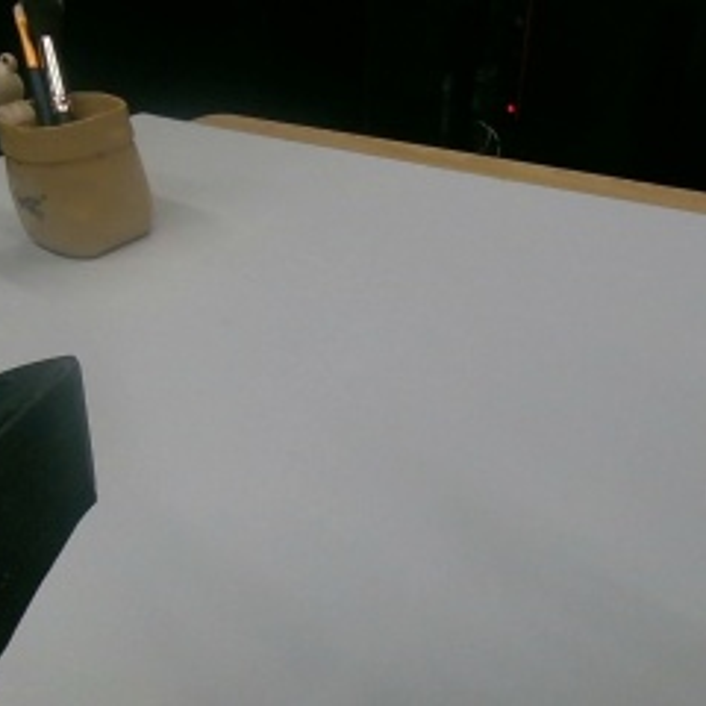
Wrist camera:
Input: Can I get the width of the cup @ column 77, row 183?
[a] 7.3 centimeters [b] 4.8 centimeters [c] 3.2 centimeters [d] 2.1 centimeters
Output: a
